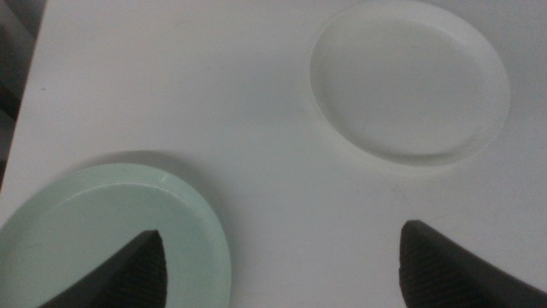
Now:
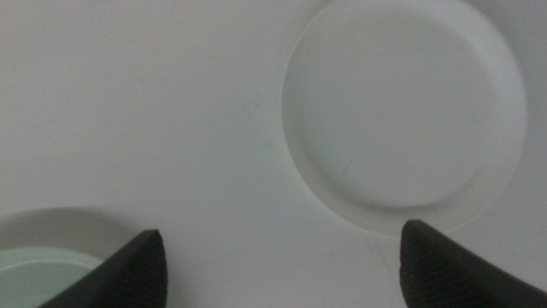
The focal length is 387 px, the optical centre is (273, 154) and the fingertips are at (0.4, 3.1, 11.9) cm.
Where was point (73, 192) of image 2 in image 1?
[154, 140]
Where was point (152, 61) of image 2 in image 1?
[216, 55]
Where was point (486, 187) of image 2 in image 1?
[483, 140]
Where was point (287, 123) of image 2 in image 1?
[315, 94]
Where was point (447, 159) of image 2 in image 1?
[446, 120]
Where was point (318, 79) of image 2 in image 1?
[337, 65]
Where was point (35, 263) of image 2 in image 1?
[122, 185]
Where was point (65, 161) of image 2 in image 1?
[149, 119]
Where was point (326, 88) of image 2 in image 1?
[343, 71]
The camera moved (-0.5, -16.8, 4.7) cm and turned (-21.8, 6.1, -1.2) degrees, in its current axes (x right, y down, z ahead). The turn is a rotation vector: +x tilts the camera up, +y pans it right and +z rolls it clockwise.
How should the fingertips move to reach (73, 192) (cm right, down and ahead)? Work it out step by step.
In image 1: (154, 140)
Lens distortion: small
With the camera's turn undone = (154, 140) rotated by (21.8, -6.1, 1.2) degrees = (95, -25)
Disparity in y = -25 - 192 = -217 px
Pixels from centre = -25 - 154 = -179 px
Depth = (focal length * move down - pixels from centre * move ahead) / disparity = (387 * (-16.8) - (-179) * 4.7) / (-217) = (-6501.6 - (-841.3)) / (-217) = -5660.3 / (-217) = 26.1 cm
Right of the camera ≈ -13.3 cm
Down from the camera ≈ 2.6 cm
From the fingertips = (right, down, depth) - fingertips = (-13.3, 2.6, 26.1) - (0.4, 3.1, 11.9) = (-13.7, -0.5, 14.2) cm
Between the fingers? no
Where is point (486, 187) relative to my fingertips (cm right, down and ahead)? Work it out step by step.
In image 1: (483, 140)
Lens distortion: small
With the camera's turn undone = (483, 140) rotated by (21.8, -6.1, 1.2) degrees = (449, -8)
Disparity in y = -8 - 187 = -195 px
Pixels from centre = -8 - 154 = -162 px
Depth = (focal length * move down - pixels from centre * move ahead) / disparity = (387 * (-16.8) - (-162) * 4.7) / (-195) = (-6501.6 - (-761.4)) / (-195) = -5740.2 / (-195) = 29.4 cm
Right of the camera = (x - centre x) * depth / focal length = (486 - 273) * 29.4 / 387 = 16.2 cm
Down from the camera = (y - centre y) * depth / focal length = (187 - 154) * 29.4 / 387 = 2.5 cm
From the fingertips = (right, down, depth) - fingertips = (16.2, 2.5, 29.4) - (0.4, 3.1, 11.9) = (15.8, -0.6, 17.5) cm
Between the fingers? no
